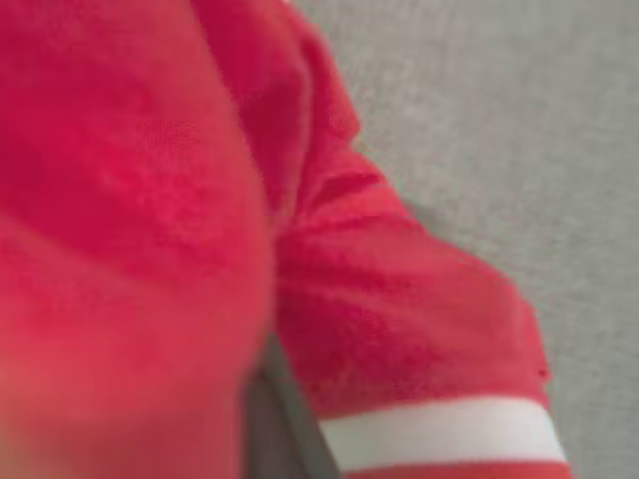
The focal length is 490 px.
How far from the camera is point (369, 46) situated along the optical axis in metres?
0.145

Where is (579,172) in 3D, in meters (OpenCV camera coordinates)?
(0.078, -0.021, 0.170)

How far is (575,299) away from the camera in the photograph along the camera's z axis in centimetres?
17.1

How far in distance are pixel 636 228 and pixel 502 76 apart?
66mm

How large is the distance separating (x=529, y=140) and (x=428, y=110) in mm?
34

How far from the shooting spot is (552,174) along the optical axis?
0.167 metres

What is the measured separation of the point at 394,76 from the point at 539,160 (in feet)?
0.171

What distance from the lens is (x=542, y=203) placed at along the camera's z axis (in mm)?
166

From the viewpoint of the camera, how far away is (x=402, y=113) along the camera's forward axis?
149mm

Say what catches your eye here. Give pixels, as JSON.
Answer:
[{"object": "red garment", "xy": [9, 132]}]

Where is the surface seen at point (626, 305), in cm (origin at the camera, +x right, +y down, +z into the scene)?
(9.4, 2.0, 17.9)

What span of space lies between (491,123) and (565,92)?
0.028 meters

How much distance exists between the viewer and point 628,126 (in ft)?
0.579

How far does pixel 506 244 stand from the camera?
16.2 centimetres

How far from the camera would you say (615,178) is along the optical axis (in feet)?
0.574
